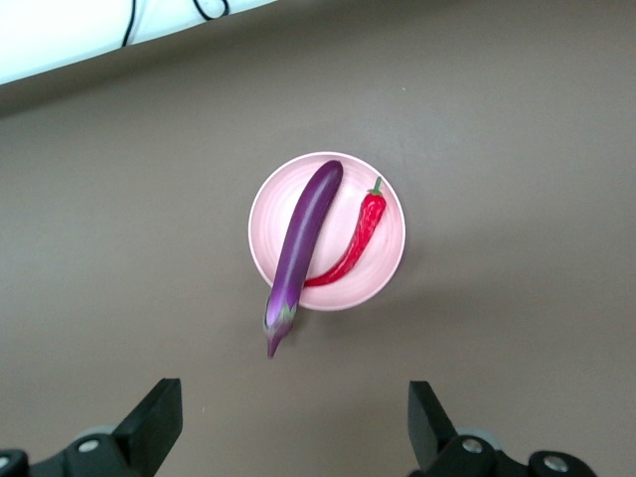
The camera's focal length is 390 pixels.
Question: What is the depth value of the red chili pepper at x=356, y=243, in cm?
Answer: 47.9 cm

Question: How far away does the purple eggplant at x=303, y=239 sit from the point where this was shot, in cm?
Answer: 46.4 cm

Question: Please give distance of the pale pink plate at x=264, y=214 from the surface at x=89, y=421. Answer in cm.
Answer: 43.2 cm

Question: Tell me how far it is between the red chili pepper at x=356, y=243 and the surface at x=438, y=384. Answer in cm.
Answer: 21.7 cm

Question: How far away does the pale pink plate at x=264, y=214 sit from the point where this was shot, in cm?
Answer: 49.8 cm

